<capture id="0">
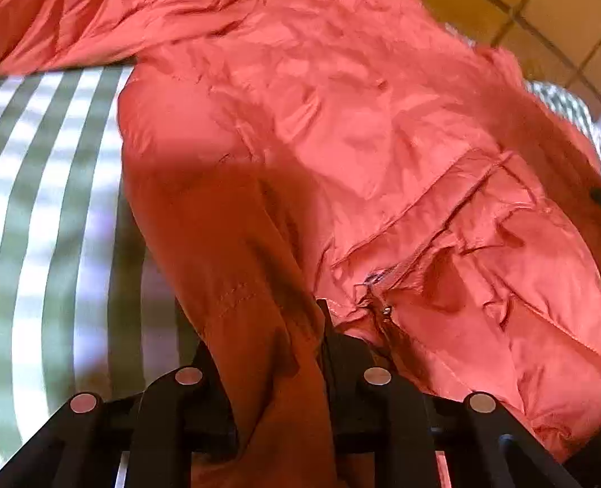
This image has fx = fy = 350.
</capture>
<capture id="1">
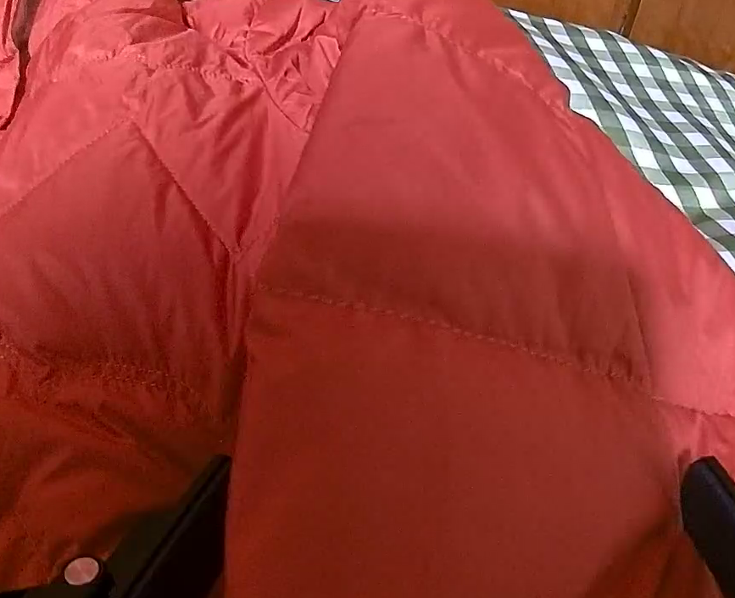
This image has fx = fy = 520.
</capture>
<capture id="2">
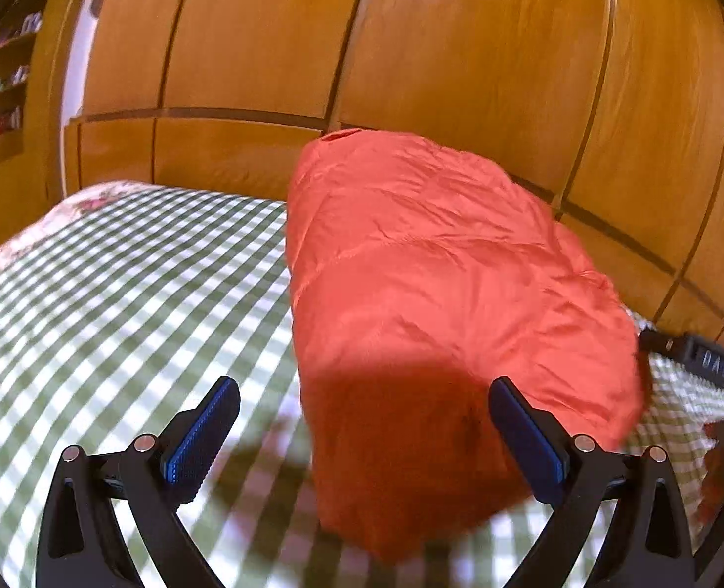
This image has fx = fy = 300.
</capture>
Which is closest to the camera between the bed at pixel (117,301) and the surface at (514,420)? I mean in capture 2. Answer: The surface at (514,420)
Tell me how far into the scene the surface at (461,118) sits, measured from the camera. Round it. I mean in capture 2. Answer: 38 cm
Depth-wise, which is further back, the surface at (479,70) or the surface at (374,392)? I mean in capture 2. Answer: The surface at (479,70)
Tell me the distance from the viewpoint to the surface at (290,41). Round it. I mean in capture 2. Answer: 34 cm
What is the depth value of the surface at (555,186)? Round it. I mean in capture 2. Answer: 40 cm
